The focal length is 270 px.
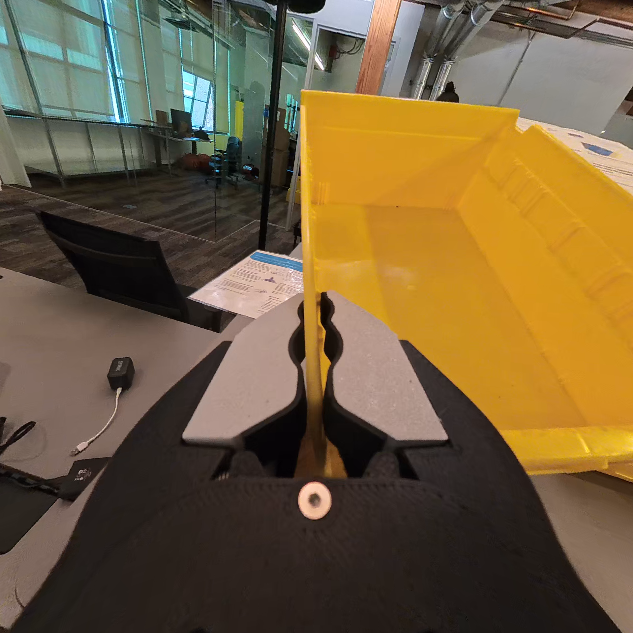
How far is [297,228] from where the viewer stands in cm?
233.3

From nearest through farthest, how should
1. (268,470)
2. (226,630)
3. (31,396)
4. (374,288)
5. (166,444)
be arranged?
(226,630), (166,444), (268,470), (374,288), (31,396)

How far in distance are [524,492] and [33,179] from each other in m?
5.975

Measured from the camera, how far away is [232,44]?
169.32 inches

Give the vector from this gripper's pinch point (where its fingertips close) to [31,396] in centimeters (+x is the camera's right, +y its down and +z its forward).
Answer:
(-74.8, 21.9, 55.4)

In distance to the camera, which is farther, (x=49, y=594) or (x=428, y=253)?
(x=428, y=253)

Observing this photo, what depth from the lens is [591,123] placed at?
3473 mm

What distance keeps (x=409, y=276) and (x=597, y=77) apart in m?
5.352

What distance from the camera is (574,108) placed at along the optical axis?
3.435 metres

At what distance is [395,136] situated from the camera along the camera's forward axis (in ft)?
0.861

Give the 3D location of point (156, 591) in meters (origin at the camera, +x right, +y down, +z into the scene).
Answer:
(-0.024, 0.041, 0.039)

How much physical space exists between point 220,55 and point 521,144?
251.40 inches

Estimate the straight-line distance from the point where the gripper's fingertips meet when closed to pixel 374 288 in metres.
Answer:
0.111

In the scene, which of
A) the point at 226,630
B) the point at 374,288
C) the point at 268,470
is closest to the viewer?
the point at 226,630

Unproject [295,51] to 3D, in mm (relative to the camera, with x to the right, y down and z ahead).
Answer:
(-323, -4028, 4033)

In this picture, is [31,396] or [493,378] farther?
[31,396]

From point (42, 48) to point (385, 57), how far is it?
4912mm

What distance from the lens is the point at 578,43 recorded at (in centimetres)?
314.2

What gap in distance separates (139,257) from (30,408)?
0.514 meters

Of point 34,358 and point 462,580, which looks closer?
point 462,580

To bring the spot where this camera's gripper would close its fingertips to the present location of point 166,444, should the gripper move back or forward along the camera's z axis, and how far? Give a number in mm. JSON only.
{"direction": "back", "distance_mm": 81}

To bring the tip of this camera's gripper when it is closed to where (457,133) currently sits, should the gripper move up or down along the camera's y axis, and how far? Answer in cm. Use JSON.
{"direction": "up", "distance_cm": 17.1}

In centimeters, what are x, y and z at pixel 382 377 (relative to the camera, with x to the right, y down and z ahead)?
(2.0, 1.8, 7.9)

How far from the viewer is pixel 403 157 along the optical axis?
0.910 ft

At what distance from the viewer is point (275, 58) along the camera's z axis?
1.400 m

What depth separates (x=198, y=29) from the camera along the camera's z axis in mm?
4694

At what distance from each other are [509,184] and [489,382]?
0.634 ft
